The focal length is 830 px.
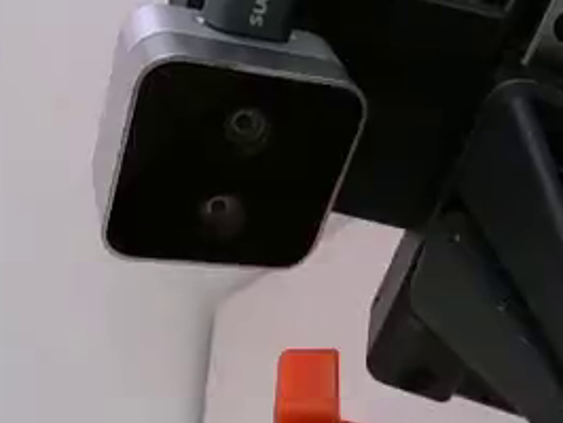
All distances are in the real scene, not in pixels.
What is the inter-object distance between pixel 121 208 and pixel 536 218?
0.069 meters

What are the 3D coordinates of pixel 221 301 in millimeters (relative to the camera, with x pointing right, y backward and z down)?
(-75, -1059, 114)

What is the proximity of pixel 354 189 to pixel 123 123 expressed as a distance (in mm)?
52

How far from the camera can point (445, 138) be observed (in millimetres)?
164

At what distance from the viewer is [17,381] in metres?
0.671

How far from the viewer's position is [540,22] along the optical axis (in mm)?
144

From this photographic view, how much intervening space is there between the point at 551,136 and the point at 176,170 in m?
0.062

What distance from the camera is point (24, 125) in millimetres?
917

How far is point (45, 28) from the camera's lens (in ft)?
2.920

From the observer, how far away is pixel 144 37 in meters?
0.138

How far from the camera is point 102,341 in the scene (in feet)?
2.646

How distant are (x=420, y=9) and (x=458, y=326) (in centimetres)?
5.9

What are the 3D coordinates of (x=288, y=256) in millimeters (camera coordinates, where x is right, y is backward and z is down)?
(2, -159, 9)

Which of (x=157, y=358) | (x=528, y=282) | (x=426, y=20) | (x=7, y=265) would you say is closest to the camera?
(x=528, y=282)

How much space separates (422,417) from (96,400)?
29.0 centimetres

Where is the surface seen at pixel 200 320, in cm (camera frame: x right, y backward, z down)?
(-9.7, -101.0, 13.2)

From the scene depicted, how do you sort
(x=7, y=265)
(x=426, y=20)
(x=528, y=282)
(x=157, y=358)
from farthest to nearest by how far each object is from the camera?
(x=157, y=358), (x=7, y=265), (x=426, y=20), (x=528, y=282)

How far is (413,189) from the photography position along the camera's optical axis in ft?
0.552

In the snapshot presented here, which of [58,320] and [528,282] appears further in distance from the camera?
[58,320]

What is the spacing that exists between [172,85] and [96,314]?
0.718 metres

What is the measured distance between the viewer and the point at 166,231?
0.149 metres

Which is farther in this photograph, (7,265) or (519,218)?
(7,265)
